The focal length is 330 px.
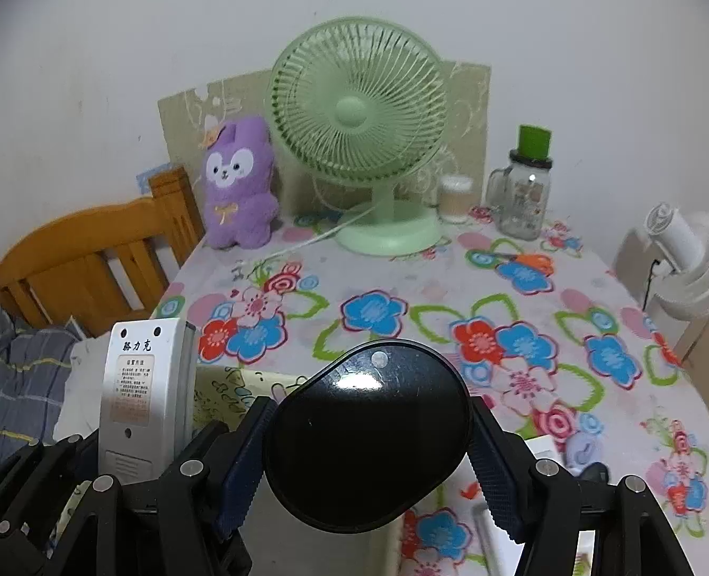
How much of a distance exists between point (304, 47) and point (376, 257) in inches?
11.78

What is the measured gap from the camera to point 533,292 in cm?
37.6

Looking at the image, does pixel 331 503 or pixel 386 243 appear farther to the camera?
pixel 386 243

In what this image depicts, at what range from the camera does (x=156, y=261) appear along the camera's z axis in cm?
63.8

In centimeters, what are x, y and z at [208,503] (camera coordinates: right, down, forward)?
(-3.7, 5.1, 6.1)

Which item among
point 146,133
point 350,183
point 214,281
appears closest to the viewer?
point 350,183

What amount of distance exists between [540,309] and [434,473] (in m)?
0.333

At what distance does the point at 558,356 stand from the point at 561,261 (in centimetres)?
20.8

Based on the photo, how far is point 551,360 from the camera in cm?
28.9

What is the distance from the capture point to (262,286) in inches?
17.05

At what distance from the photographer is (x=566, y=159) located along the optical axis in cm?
52.9

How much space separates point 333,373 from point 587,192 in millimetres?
738

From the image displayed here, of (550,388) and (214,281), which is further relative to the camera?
(214,281)

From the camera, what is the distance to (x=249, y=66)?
440 mm

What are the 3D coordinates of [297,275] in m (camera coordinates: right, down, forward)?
(-0.078, -0.018, 0.443)

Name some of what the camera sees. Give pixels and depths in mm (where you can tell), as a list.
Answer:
- box [224,390]: 196 mm
- purple plush [237,184]: 472 mm
- green fan [361,136]: 331 mm
- flowered table [531,295]: 373 mm
- white fan [690,269]
- small cup [455,198]: 515 mm

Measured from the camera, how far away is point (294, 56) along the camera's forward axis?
11.53 inches

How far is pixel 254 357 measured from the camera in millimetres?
330
